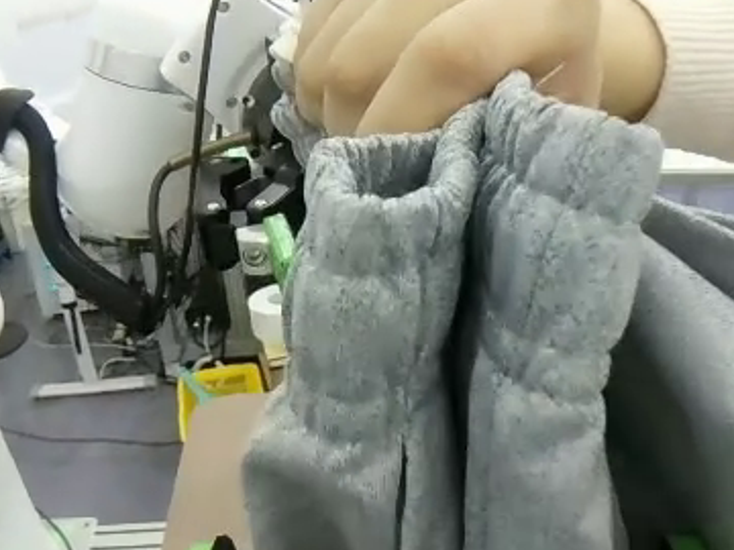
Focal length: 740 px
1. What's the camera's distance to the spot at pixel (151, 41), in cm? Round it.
About 38 centimeters
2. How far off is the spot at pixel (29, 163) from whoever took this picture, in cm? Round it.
About 44 centimeters
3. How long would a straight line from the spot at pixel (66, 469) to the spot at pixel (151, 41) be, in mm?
About 2096 millimeters
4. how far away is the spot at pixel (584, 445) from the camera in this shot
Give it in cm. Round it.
About 9 centimeters
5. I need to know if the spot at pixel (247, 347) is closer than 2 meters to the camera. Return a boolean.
False
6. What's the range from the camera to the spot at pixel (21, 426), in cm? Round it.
About 239 centimeters
